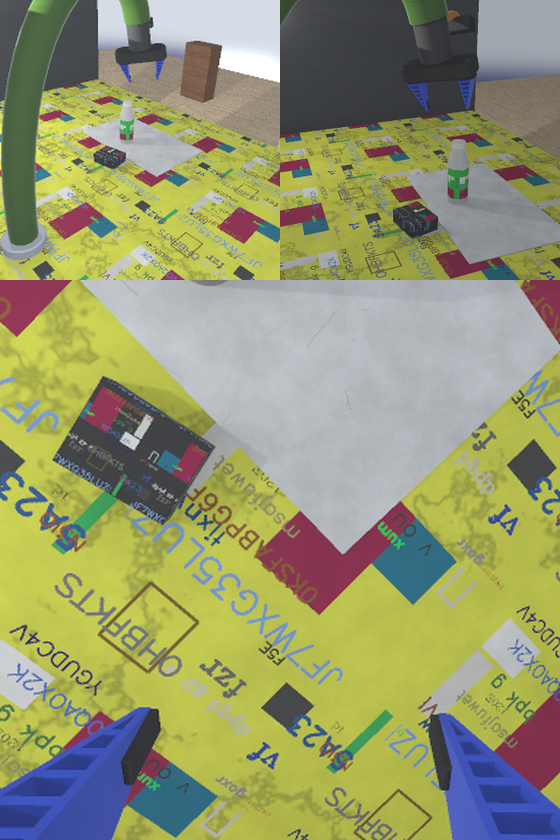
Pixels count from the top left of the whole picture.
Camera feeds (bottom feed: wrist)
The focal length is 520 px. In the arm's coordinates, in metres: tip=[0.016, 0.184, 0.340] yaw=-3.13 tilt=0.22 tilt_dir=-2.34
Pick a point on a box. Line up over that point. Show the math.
Box: pixel (133, 451)
Going straight down, the gripper lands at: (273, 529)
Gap right in the image ~ -0.089 m
Gap up in the image ~ 0.056 m
Image right, in the arm's axes = (cos(yaw), sin(yaw)) = (cos(-3.13), sin(-3.13)) = (-1.000, -0.012)
Image up, in the arm's axes = (-sin(yaw), cos(yaw)) = (0.012, -1.000)
Move = gap right * image right + gap up * image up = -0.089 * (-1.000, -0.012) + 0.056 * (0.012, -1.000) = (0.090, -0.055) m
New position = tip + move = (0.016, 0.184) + (0.090, -0.055) = (0.106, 0.129) m
Length of the move = sqrt(0.090**2 + (-0.055)**2) = 0.105 m
Already lined up (within 0.02 m)? 0.105 >= 0.02, so no
